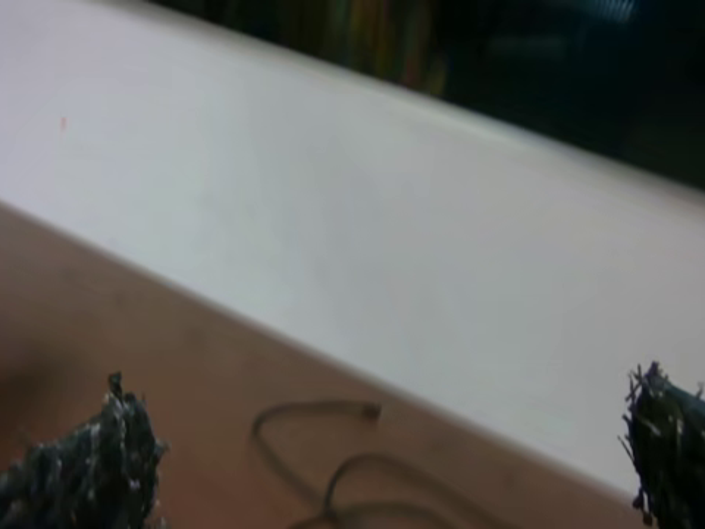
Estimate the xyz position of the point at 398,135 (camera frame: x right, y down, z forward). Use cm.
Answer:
(6.1, -16.8, 61.8)

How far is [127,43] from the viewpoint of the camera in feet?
2.338

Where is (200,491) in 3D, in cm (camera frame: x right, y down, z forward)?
(-11.9, 17.8, 38.0)

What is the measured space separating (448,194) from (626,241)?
0.731ft

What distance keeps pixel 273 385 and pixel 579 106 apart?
51.6cm

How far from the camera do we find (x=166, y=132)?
2.332 ft

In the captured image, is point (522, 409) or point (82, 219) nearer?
point (522, 409)

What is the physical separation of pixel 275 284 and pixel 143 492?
0.602 m

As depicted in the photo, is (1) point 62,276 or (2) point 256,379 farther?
(1) point 62,276

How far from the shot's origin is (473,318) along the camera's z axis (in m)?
0.618

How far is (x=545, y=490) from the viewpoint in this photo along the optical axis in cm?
53.6

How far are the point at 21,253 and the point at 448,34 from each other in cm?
64.8

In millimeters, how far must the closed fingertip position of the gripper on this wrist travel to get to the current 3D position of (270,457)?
383

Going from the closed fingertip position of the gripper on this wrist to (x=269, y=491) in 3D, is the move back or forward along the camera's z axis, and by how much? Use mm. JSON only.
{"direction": "forward", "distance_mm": 307}

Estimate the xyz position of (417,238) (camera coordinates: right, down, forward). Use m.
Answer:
(0.087, -0.034, 0.626)

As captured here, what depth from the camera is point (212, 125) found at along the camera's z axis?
0.690m

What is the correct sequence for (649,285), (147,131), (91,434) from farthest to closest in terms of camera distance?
(147,131) → (649,285) → (91,434)

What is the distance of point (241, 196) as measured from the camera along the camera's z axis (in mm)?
690

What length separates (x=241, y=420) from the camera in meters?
0.479

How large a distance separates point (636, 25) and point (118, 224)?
778 mm

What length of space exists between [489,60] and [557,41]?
87 millimetres

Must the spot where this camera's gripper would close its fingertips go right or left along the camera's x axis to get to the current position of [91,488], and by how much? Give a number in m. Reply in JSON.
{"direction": "left", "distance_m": 0.048}

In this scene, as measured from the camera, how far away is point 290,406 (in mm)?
531

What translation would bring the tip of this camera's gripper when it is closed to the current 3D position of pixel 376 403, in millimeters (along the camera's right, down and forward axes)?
(26, 140, 504)

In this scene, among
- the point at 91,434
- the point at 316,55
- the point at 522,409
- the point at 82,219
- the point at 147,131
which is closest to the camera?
the point at 91,434

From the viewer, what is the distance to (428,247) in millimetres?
624

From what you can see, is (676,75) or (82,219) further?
(82,219)
